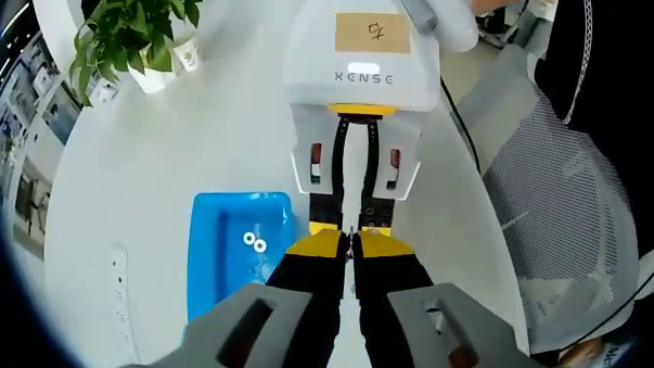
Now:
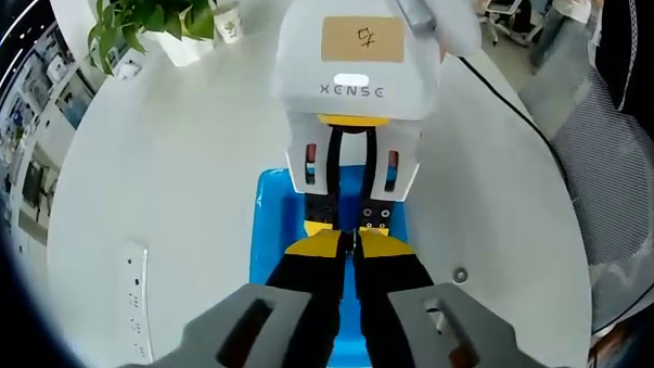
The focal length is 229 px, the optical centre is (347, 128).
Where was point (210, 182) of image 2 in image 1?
[169, 199]
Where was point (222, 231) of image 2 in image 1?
[177, 238]
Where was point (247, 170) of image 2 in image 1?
[195, 190]
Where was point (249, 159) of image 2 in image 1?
[197, 180]
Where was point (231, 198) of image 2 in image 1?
[183, 212]
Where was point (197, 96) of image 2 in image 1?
[161, 123]
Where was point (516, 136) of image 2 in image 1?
[438, 158]
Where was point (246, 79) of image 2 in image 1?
[199, 108]
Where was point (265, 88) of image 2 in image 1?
[212, 117]
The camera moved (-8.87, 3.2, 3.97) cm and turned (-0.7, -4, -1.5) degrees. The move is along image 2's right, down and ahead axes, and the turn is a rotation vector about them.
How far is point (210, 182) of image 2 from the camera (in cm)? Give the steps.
In image 1: (169, 199)
Lens distortion: too large to triangulate
Estimated depth ≈ 24.2 cm
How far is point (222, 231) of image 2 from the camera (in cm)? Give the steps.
In image 1: (177, 238)
Lens distortion: too large to triangulate
Estimated depth ≈ 20.5 cm
